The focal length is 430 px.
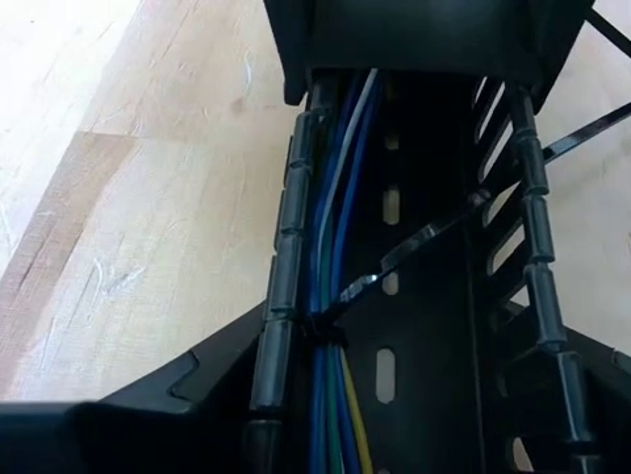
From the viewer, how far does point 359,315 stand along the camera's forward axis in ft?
0.345

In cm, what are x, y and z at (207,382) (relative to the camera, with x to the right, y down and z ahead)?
(-1.6, 2.2, 6.4)

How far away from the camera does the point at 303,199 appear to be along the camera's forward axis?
0.274ft

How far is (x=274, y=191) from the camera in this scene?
0.129 meters

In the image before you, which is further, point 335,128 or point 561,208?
point 561,208

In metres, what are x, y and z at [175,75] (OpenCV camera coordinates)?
(-0.048, -0.056, 0.152)

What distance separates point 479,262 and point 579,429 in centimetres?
4.9

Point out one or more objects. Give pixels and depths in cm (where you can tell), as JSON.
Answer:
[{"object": "cables", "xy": [339, 198]}, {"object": "ziptie", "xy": [318, 327], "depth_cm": 9.3}]

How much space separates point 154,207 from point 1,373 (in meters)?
0.055

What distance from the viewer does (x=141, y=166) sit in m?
0.135

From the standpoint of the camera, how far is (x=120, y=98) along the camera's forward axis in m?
0.148

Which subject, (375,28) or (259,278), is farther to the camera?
(259,278)

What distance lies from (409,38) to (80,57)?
128mm

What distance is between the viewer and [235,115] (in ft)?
0.468

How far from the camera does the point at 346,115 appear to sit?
10.0 cm

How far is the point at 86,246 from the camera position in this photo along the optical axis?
12.4 centimetres

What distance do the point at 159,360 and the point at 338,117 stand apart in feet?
0.241

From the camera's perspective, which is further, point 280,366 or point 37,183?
point 37,183
